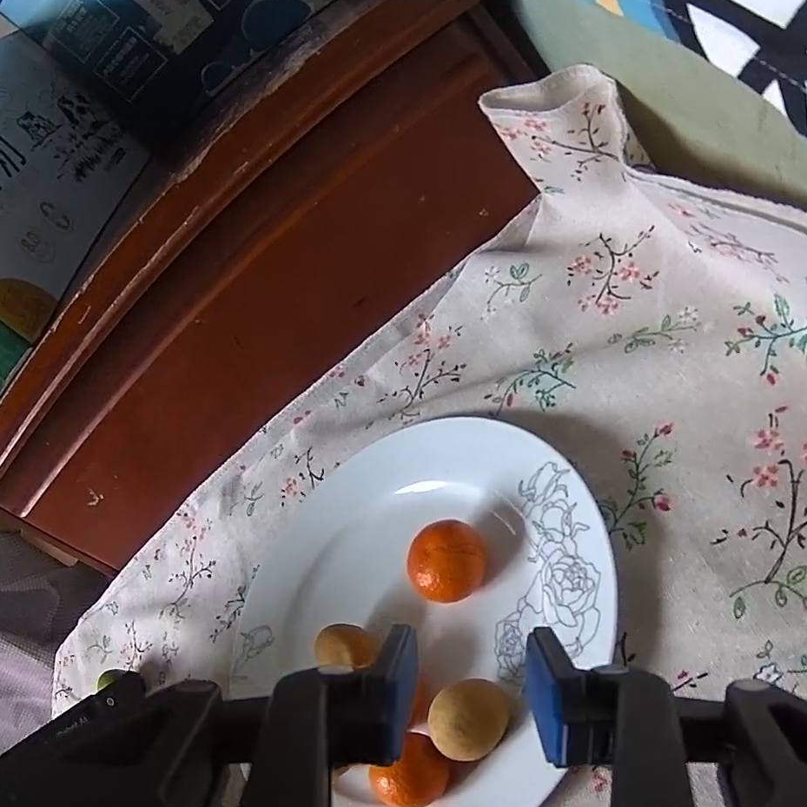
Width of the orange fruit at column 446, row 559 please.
About 1.3 inches

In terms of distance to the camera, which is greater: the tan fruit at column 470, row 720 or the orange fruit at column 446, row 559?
The orange fruit

